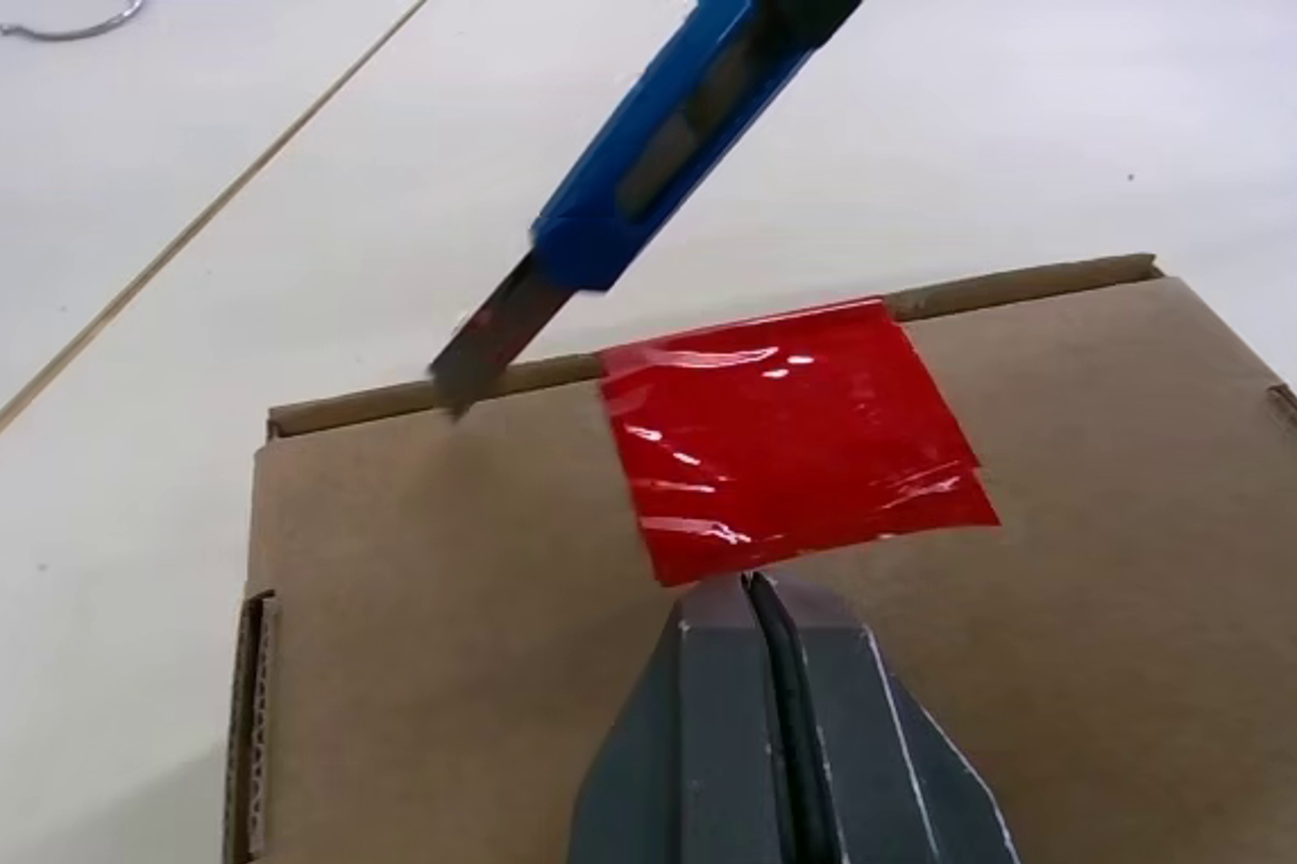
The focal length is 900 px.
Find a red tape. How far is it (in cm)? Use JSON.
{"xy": [785, 436], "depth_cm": 12.8}
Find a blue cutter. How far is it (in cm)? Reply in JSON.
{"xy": [735, 55], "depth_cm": 10.0}
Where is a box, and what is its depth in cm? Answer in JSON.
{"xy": [1164, 658], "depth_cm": 10.6}
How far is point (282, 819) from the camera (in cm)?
9.3
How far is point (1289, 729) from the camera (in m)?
0.098
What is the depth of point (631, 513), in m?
0.119
